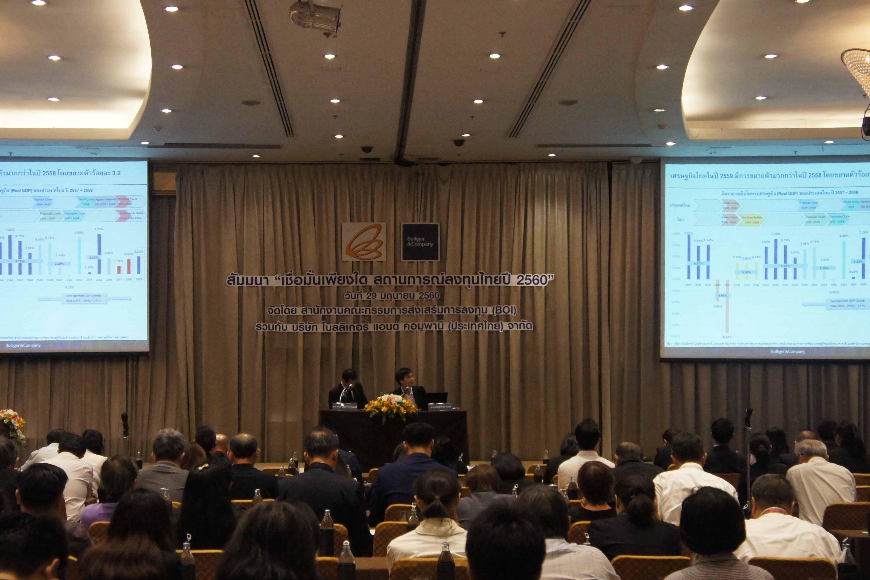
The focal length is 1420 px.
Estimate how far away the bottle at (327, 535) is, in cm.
668.0
